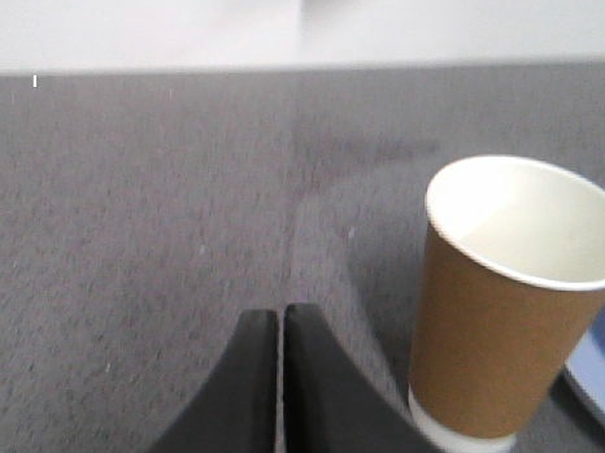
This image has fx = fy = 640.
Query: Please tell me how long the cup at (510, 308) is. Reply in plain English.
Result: It comes to about 0.141 metres.
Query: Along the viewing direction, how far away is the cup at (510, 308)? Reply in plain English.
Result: Somewhere near 0.256 metres.
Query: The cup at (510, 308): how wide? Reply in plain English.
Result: Close to 0.075 metres.
